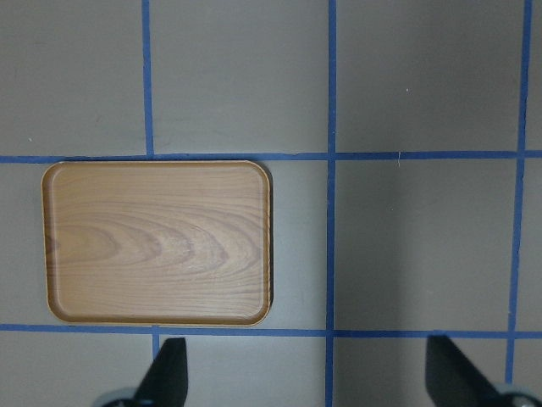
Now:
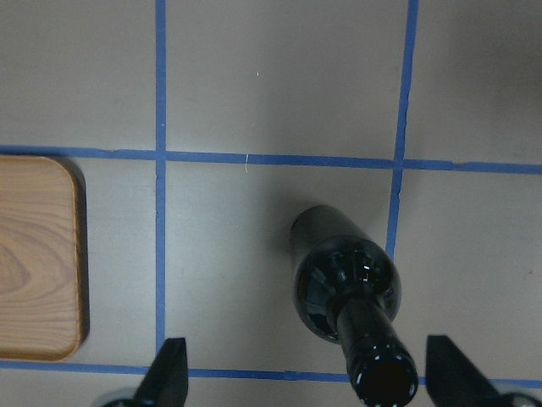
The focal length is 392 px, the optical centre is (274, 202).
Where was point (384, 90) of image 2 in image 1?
[506, 97]
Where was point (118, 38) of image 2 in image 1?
[301, 70]
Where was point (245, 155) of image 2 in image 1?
[398, 153]
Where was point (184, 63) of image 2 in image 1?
[350, 85]
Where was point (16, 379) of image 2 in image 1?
[211, 344]
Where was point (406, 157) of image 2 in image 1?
[526, 148]
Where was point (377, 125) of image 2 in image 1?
[502, 124]
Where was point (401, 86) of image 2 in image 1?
[519, 94]
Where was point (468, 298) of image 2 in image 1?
out of view
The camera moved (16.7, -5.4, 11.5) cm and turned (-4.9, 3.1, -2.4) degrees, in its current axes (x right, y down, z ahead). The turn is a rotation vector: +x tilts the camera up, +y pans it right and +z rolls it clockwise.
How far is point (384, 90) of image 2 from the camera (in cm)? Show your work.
In image 1: (506, 97)
Lens distortion: small
Corrected for the turn = (506, 97) rotated by (4.9, -3.1, 2.4) degrees = (488, 73)
Shift in x = 488 - 384 = 104 px
Pixels from centre = 488 - 274 = 214 px
Depth = (focal length · move right - pixels from centre · move ahead) / shift = (392 · 16.7 - 214 · 11.5) / 104 = (6546.4 - 2461) / 104 = 4085.4 / 104 = 39.3 cm
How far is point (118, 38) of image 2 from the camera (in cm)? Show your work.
In image 1: (301, 70)
Lens distortion: small
Corrected for the turn = (301, 70) rotated by (4.9, -3.1, 2.4) degrees = (287, 33)
Shift in x = 287 - 118 = 169 px
Pixels from centre = 287 - 274 = 13 px
Depth = (focal length · move right - pixels from centre · move ahead) / shift = (392 · 16.7 - 13 · 11.5) / 169 = (6546.4 - 149.5) / 169 = 6396.9 / 169 = 37.9 cm
